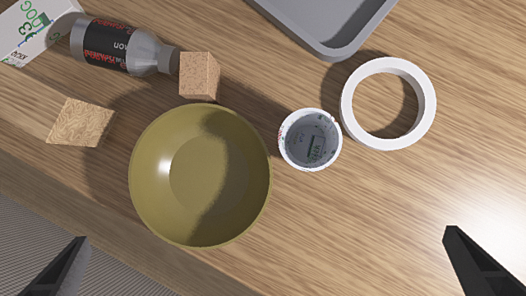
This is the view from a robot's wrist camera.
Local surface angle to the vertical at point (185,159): 90°
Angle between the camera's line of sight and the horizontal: 85°
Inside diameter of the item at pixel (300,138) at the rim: 0.05 m
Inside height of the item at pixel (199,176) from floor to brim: 0.05 m
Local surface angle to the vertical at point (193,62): 90°
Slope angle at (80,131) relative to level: 90°
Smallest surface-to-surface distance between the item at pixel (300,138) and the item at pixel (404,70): 0.02 m
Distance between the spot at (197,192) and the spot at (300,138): 0.13 m
